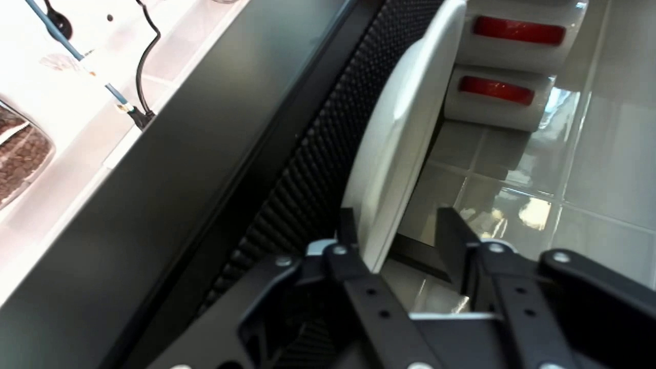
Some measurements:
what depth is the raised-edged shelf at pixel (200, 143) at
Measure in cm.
roughly 13.9 centimetres
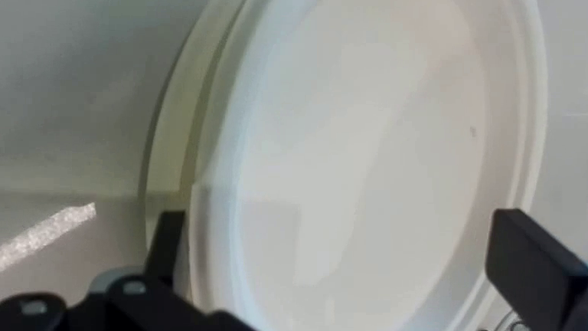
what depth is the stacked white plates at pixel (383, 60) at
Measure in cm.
roughly 23.6 centimetres
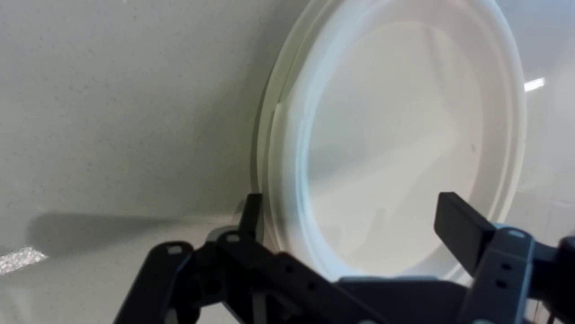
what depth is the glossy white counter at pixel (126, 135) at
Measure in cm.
roughly 14.4 centimetres
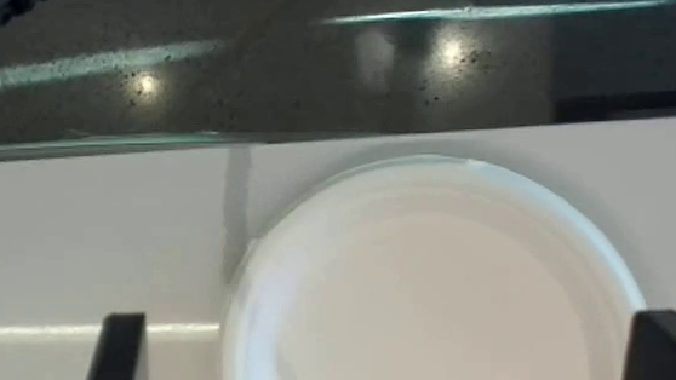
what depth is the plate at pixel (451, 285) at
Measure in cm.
roughly 48.7 centimetres
